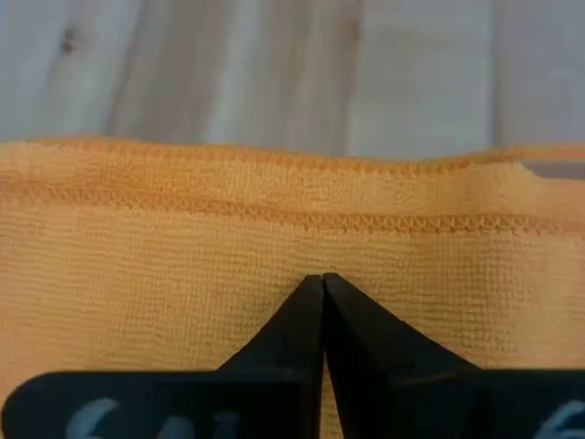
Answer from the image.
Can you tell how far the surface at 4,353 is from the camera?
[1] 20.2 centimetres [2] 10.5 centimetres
2
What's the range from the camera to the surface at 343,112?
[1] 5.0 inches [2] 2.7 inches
1
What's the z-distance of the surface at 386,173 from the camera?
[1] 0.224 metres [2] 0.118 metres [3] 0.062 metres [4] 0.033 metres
2
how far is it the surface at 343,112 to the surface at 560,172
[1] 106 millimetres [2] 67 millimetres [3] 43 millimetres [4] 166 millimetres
2
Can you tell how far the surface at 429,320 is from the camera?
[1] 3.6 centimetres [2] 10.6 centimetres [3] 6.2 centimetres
2
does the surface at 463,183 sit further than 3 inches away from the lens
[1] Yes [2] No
1
